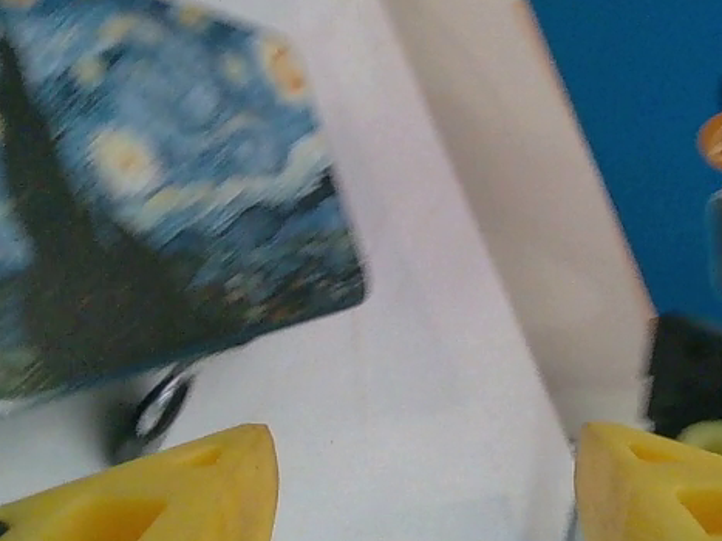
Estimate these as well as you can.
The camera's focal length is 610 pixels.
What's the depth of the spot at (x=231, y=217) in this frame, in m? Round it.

approx. 0.21 meters

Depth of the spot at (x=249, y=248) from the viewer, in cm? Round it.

approx. 22 centimeters

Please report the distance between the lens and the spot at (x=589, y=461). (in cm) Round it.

approx. 9 centimeters

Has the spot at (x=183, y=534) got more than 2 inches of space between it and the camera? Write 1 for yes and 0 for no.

1

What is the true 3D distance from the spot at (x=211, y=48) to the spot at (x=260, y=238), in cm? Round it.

approx. 8 centimeters

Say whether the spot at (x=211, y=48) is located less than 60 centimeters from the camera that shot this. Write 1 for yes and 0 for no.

1

